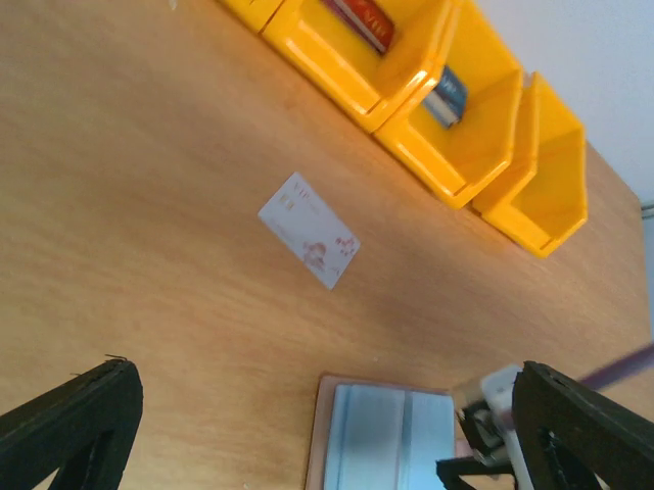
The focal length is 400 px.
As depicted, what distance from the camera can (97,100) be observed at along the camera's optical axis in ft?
0.808

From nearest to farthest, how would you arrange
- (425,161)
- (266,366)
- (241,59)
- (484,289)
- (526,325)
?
(266,366) → (241,59) → (425,161) → (484,289) → (526,325)

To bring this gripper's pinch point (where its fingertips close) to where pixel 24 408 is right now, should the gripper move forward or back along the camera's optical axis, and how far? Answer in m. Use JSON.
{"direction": "back", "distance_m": 0.026}

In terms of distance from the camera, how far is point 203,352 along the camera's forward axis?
255mm

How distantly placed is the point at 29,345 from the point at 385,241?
27.1 cm

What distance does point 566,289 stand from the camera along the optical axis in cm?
55.8

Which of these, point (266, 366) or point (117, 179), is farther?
point (266, 366)

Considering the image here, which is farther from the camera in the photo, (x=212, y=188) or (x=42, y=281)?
(x=212, y=188)

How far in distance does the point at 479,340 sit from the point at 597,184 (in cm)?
47.4

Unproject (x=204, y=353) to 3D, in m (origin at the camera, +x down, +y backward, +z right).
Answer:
(0.072, -0.255, -0.076)

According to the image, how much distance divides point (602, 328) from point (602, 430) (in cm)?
66.5

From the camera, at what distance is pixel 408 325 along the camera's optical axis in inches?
14.40

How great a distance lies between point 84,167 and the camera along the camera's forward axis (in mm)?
235

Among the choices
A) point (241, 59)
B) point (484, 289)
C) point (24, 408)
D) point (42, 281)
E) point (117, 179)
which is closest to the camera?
point (24, 408)

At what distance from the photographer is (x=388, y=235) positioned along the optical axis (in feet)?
1.222

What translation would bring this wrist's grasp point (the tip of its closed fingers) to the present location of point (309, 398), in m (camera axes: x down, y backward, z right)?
(0.081, -0.197, -0.011)

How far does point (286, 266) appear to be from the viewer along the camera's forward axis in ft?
0.992

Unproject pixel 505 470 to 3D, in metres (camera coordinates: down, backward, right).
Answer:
(0.110, -0.190, 0.087)

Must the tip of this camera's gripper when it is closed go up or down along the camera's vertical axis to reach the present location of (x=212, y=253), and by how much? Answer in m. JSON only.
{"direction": "up", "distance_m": 0.026}

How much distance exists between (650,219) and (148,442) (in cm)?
100.4

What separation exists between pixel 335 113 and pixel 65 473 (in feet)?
1.091

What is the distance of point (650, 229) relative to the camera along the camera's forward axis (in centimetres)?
82.6

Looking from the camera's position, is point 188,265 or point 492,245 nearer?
point 188,265

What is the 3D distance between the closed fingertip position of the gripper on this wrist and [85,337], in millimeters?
182

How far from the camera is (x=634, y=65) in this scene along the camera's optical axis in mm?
575

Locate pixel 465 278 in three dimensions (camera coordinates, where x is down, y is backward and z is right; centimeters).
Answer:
(3.9, -42.8, 15.2)

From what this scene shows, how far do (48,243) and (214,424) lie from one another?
0.144 metres
